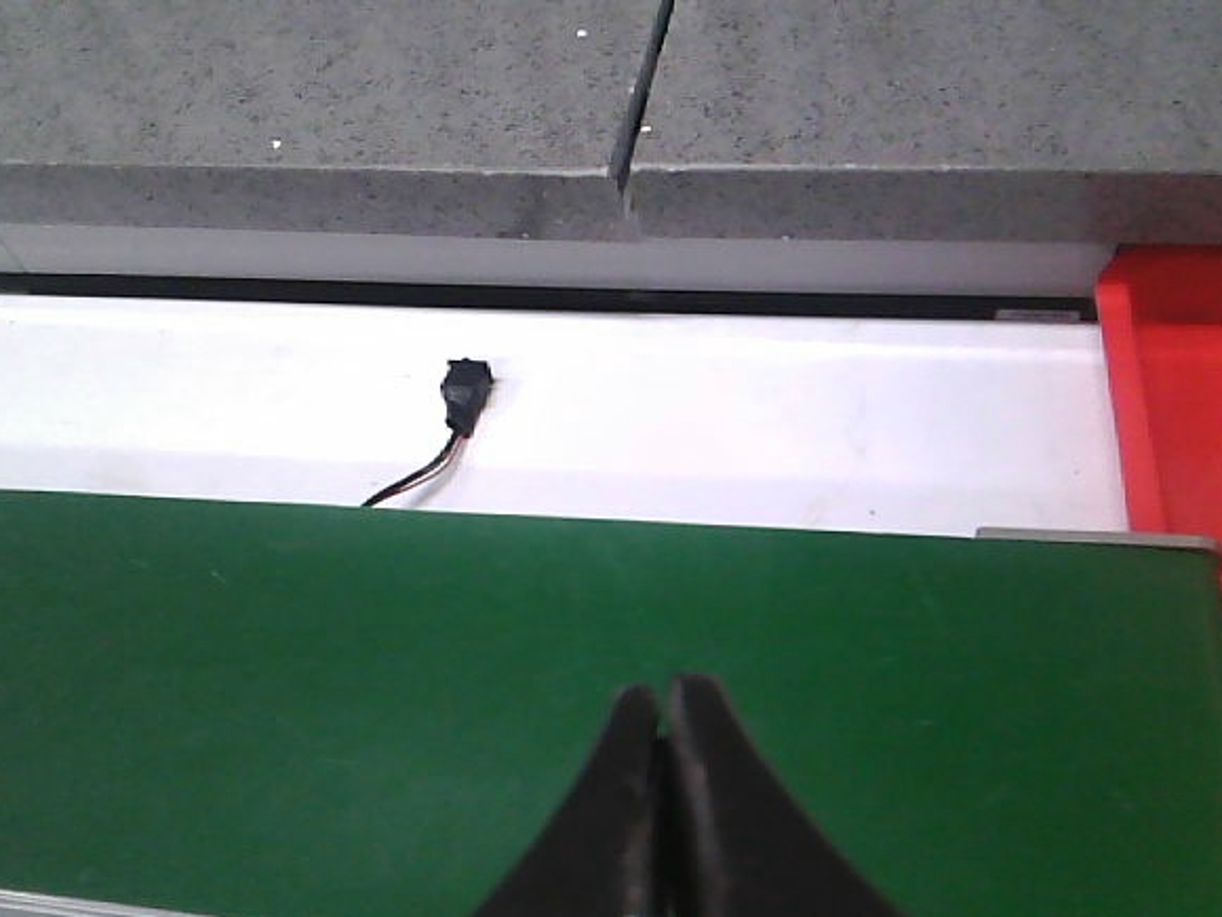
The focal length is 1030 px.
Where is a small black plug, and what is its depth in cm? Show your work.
Location: (468, 380)
Edges: (452, 429), (475, 361)
Apparent size = √((475 − 452)² + (429 − 361)²) = 72 px
Actual size ≈ 3.7 cm
Depth = focal length × actual size ÷ apparent size = 1030 × 3.7 ÷ 72 = 52.9 cm
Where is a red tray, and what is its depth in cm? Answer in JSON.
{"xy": [1218, 336], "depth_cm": 48.5}
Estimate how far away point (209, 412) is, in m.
0.531
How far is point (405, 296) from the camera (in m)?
0.565
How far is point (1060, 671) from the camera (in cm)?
32.6
